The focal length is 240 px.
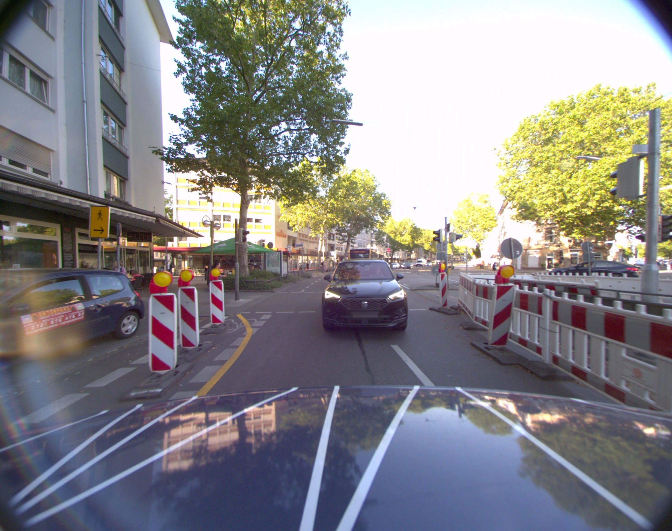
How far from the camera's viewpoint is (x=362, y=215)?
4297 centimetres

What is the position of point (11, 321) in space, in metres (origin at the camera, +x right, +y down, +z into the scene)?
(-4.22, 0.70, 3.05)

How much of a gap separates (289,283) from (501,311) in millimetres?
14418

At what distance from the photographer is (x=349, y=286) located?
5709 millimetres

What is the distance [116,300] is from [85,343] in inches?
36.2

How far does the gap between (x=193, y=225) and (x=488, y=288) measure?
34.1 meters

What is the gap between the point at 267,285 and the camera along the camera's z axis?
1278 cm

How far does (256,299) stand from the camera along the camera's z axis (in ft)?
35.0

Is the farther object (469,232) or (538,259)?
(469,232)

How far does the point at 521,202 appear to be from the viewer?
29.9 metres

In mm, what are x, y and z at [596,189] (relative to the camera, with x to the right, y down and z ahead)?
(26138, -7885, 23808)

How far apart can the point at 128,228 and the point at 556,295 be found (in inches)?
700

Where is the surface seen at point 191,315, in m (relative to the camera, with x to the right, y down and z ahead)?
(-2.50, 0.81, 4.06)

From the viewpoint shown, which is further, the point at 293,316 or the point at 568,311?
the point at 293,316

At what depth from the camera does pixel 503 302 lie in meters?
3.47

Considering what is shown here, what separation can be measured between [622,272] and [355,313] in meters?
21.8

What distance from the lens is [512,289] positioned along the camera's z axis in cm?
564

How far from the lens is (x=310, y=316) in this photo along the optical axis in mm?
7459

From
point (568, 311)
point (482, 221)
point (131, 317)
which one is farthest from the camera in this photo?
point (482, 221)

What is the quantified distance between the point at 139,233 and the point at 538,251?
5504 centimetres

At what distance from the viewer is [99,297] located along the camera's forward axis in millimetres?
4687

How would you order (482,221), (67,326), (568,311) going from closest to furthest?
(568,311) < (67,326) < (482,221)

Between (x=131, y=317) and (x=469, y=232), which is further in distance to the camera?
(x=469, y=232)
